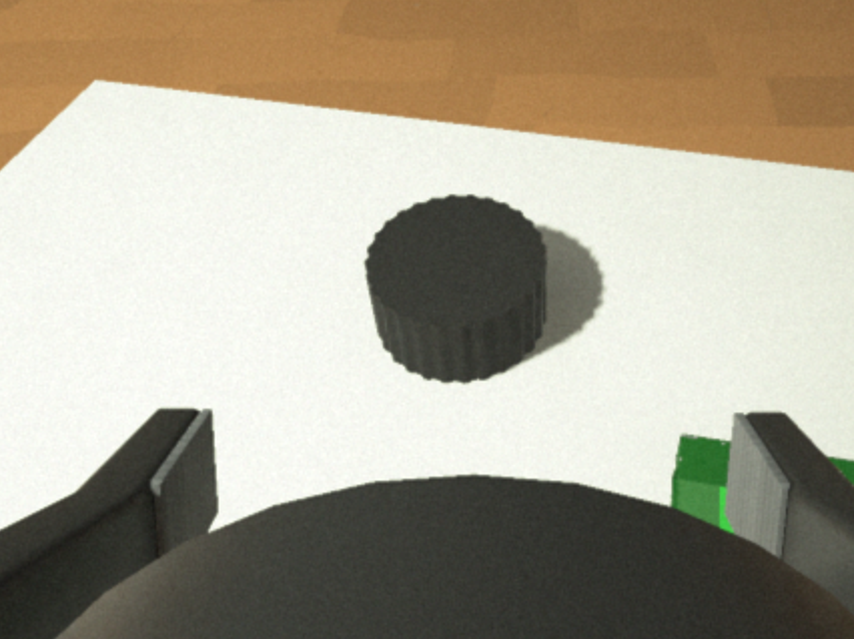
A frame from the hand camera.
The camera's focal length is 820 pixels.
Question for the scene: gripper goes 4 cm ahead in its facing direction — is the cap at (458,287) still beyond it? Reply YES or NO.
Answer: YES.
Need the left-right offset of the cap at (458,287) wrt the fingertips.
Answer: Left by 0.5 cm.
How big is the sideways gap from the hand to point (59,149), and which way?
Answer: Left by 16.3 cm.
